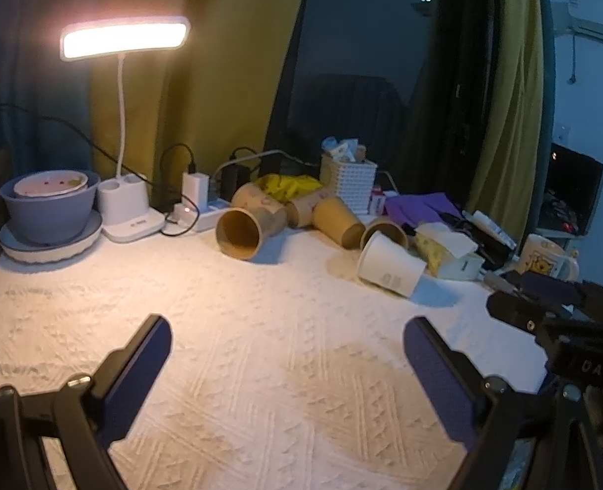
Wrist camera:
<question>What is the range offset of pixel (252, 13) behind pixel (458, 400)?</question>
<answer>Around 340 mm.</answer>
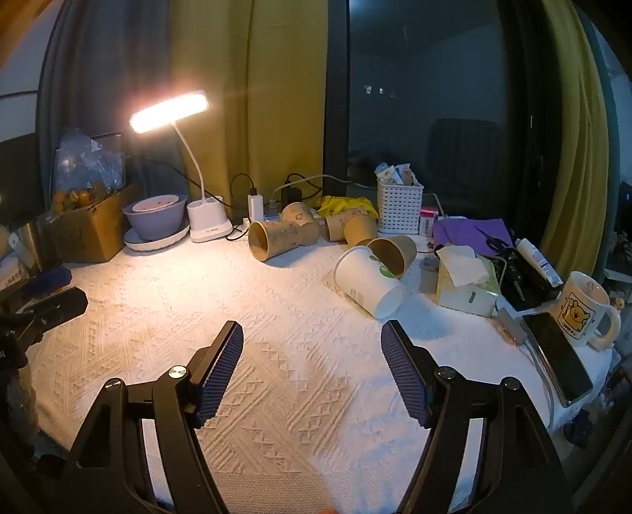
<question>What is the range offset of pixel (322, 283) behind pixel (186, 322)?</question>
<answer>Around 90 mm.</answer>
